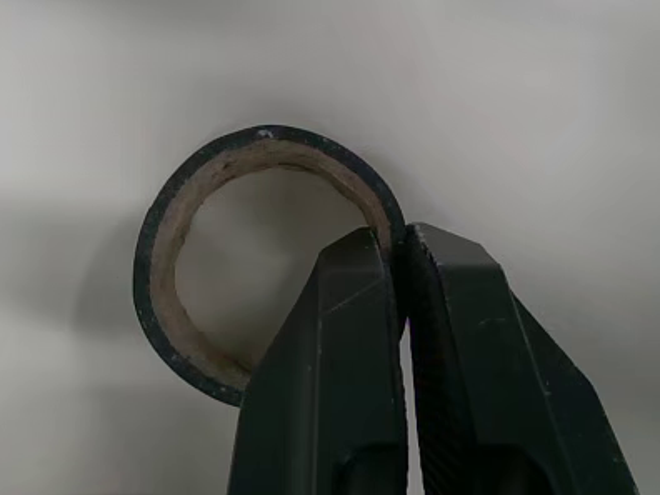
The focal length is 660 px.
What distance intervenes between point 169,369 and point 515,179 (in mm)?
63

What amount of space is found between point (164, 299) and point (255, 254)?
0.016 metres

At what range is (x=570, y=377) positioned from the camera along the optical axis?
0.218ft

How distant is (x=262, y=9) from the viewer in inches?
4.23

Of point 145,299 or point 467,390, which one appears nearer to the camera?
point 467,390

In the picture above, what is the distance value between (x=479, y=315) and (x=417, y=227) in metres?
0.028

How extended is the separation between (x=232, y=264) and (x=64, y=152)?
33 millimetres

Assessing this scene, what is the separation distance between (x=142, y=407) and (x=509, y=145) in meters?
0.072

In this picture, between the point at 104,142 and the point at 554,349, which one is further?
the point at 104,142

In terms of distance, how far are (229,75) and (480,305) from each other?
5.9cm

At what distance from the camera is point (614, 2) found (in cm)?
10.8

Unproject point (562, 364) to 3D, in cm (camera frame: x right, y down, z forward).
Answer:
(2.4, 1.2, 6.8)

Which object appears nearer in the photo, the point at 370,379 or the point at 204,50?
the point at 370,379

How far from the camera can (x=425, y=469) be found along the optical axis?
0.076 m

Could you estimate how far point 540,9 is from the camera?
108 mm

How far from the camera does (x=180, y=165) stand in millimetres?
99

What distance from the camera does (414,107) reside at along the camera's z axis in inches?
4.20

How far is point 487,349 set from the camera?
67 millimetres

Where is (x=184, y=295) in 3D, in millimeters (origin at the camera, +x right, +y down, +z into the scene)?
(-23, 7, 105)

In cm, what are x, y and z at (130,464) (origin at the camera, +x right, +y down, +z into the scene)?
(-3.1, 3.3, 10.4)

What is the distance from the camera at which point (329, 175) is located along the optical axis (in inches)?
4.07
